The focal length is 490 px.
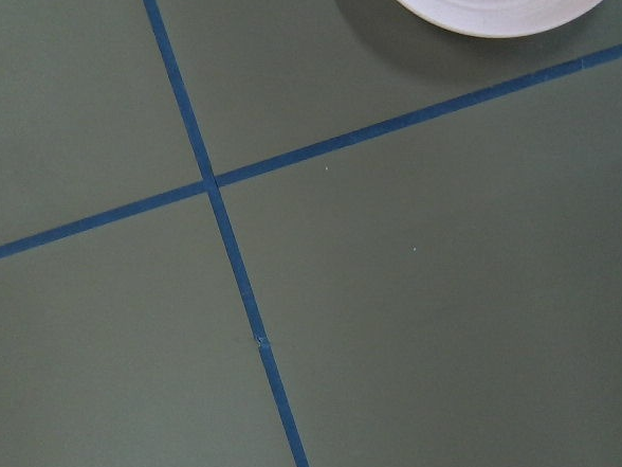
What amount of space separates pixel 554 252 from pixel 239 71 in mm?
298

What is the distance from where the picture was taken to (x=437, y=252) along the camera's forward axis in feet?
1.331

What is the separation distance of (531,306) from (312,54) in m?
0.274

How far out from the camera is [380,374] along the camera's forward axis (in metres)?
0.414

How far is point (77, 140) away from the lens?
0.405 meters

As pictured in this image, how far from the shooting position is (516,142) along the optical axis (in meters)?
0.398

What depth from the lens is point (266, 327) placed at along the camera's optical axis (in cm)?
41.3

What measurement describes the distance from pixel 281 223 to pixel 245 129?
8.2 cm

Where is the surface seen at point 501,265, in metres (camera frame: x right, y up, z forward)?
(0.158, -0.026, 0.405)

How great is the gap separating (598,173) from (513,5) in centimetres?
15.0

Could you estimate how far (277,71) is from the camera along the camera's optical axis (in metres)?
0.398

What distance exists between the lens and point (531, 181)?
0.400m

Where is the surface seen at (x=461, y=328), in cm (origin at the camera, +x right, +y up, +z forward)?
(12.6, -7.9, 41.0)

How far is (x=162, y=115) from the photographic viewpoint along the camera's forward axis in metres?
0.402

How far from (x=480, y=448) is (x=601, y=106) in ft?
0.985

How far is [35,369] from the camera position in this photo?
419mm

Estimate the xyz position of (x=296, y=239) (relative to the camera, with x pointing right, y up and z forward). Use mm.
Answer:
(-12, -5, 407)

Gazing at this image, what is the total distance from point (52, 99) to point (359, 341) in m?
0.322
